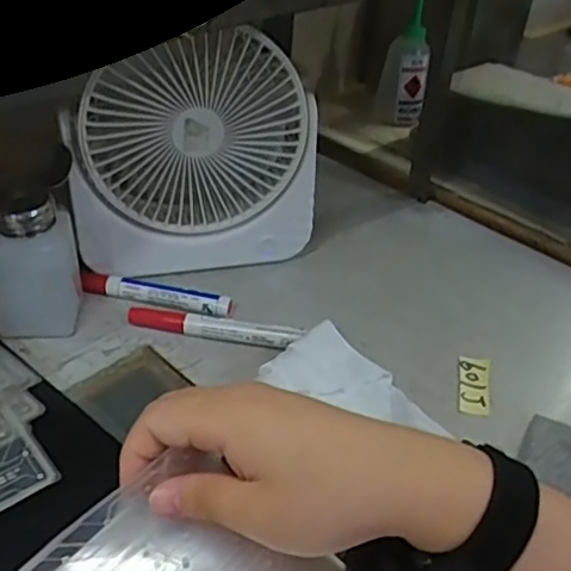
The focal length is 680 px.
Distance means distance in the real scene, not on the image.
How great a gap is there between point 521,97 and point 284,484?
0.678m

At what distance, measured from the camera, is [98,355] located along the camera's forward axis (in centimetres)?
48.9

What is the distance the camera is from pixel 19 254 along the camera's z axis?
0.466m

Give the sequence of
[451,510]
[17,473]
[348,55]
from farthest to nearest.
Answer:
[348,55]
[17,473]
[451,510]

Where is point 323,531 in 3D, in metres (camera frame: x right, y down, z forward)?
(0.016, 0.102, 0.282)

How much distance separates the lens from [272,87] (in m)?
0.500

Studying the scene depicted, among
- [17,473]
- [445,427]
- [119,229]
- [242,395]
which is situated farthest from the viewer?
[119,229]

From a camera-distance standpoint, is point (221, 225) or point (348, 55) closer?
point (221, 225)

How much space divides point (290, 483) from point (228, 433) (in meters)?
0.034

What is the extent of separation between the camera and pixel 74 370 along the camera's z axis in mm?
476

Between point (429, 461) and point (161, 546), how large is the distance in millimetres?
138

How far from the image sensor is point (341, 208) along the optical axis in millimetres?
667

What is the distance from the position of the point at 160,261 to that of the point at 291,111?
16.2cm

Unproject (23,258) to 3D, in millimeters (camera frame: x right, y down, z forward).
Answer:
(-178, -19, 467)

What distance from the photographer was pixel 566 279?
0.584 metres

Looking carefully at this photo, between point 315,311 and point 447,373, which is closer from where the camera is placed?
point 447,373

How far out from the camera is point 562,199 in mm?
675

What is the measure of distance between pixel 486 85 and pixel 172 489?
26.34 inches

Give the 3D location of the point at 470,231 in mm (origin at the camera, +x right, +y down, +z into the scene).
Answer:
(174, -50, 637)

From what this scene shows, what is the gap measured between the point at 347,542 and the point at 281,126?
341mm

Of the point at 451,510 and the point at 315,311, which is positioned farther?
the point at 315,311

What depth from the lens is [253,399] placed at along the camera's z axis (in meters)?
0.302

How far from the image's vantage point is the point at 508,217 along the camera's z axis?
69.1 cm
